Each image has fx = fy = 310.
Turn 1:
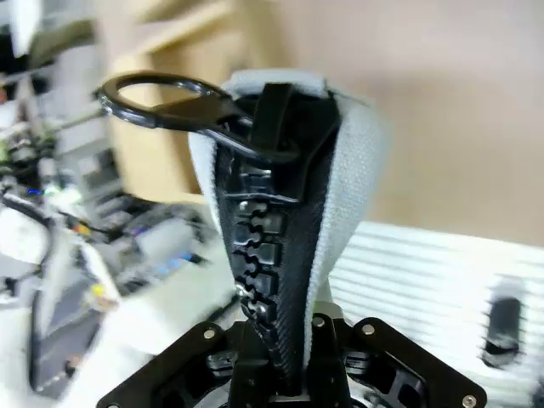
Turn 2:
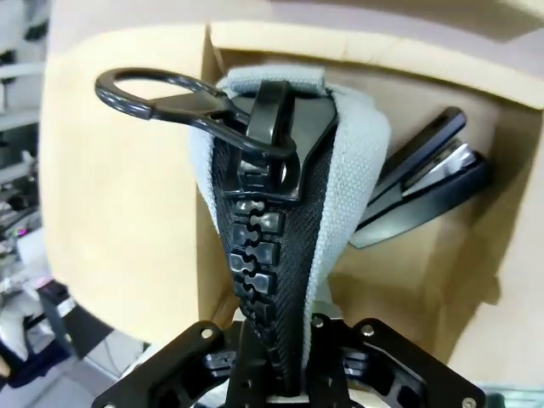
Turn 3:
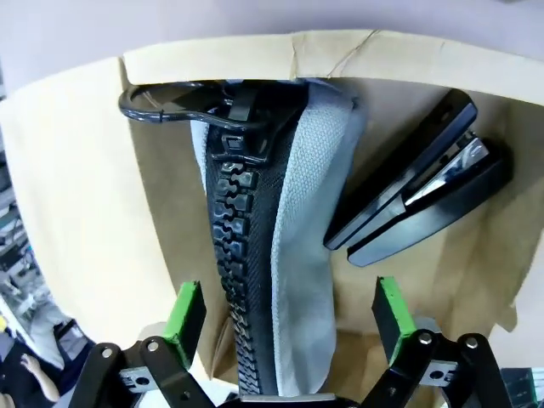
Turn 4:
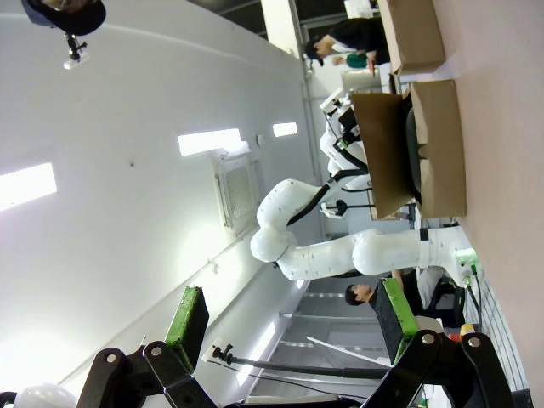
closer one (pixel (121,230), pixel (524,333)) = pixel (524,333)
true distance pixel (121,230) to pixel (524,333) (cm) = 215.4
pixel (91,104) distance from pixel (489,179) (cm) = 208.0
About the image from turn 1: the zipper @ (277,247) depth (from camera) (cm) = 7.7
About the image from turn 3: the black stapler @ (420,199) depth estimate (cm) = 16.3
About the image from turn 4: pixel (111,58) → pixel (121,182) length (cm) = 89.2
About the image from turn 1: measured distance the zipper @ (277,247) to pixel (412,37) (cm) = 28.4
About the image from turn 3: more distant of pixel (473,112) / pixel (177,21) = pixel (177,21)
